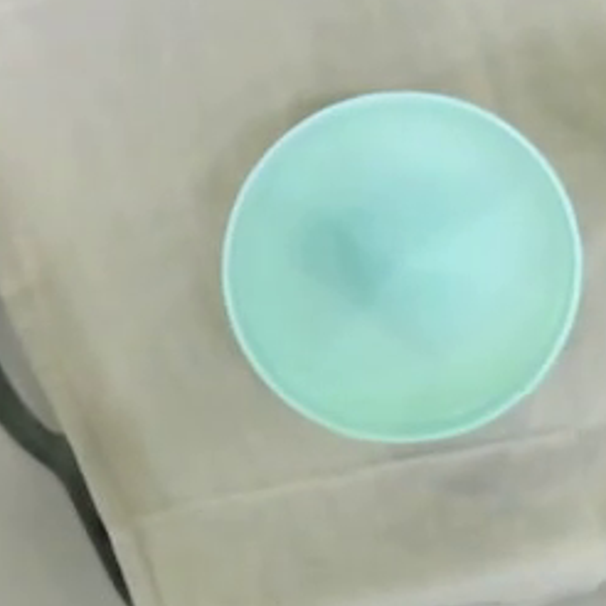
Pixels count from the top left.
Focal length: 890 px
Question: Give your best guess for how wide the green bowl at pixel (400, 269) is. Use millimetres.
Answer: 124

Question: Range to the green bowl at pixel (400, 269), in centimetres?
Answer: 30.9

